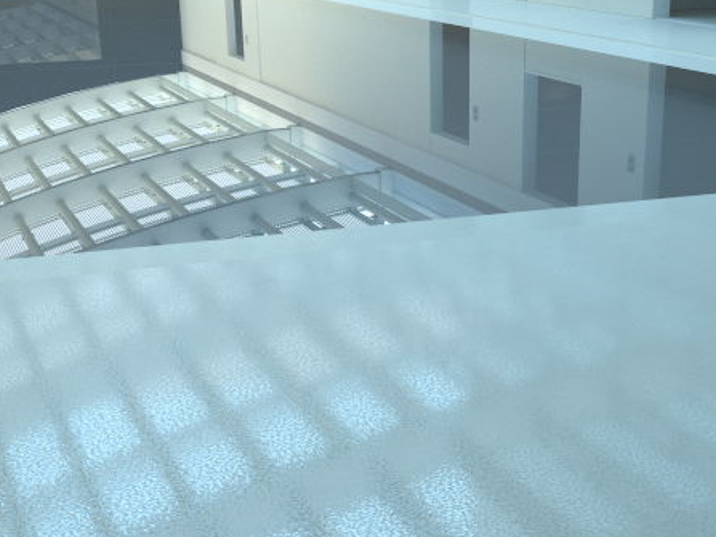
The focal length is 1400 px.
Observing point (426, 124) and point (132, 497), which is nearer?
point (132, 497)

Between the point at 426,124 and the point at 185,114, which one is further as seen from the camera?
the point at 185,114

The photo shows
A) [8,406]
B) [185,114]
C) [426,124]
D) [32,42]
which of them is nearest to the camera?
[8,406]

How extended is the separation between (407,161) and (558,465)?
4981mm

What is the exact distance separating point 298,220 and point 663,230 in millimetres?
1758

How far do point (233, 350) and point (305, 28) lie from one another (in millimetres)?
13421

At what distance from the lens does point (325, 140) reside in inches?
366

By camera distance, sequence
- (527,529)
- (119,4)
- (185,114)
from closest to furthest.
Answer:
(527,529), (185,114), (119,4)

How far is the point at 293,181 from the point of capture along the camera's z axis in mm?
7909

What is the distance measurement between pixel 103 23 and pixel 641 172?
12388 mm

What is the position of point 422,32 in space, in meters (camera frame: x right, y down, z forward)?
(0.75, -2.67, 16.84)

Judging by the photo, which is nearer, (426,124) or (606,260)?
(606,260)

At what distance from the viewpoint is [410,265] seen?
5805 millimetres

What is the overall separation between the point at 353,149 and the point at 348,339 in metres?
4.22

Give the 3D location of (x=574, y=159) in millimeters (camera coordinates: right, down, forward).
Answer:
(1275, -627, 8420)

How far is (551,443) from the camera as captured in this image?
379cm

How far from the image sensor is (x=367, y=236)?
6.48 m

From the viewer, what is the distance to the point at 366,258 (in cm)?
593

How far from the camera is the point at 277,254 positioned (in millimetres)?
6142

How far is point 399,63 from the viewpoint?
13.7m

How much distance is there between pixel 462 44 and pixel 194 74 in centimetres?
352

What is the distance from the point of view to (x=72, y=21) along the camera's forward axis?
1942cm

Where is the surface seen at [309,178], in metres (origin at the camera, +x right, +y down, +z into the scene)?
(-0.27, -0.48, 8.00)
